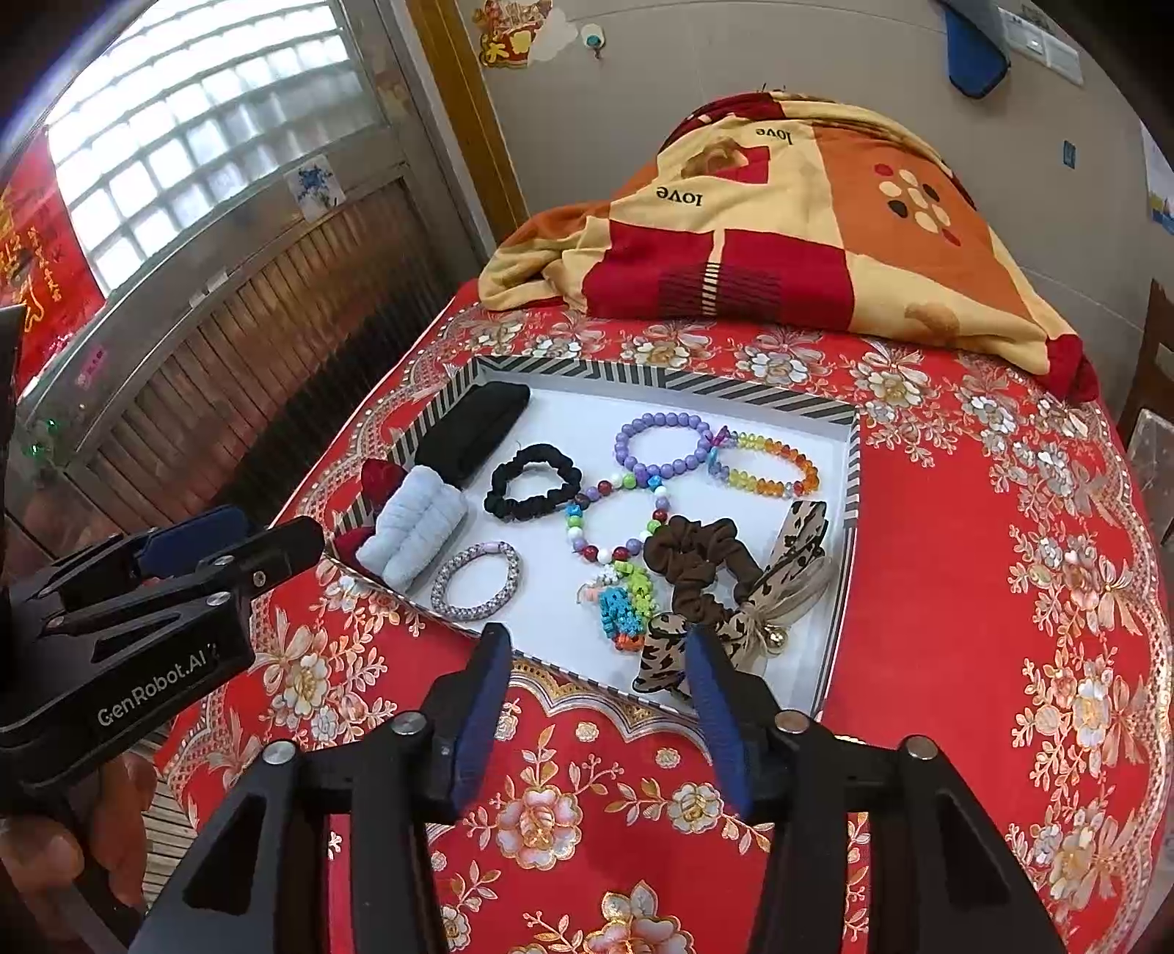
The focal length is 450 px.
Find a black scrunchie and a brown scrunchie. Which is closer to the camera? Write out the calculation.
Black scrunchie: at (499, 505), depth ~ 30.6 cm
Brown scrunchie: at (687, 551), depth ~ 25.8 cm
Compare the depths: 25.8 < 30.6
Answer: brown scrunchie
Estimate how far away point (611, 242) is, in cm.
43.9
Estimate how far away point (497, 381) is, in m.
0.381
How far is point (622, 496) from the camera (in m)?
0.306
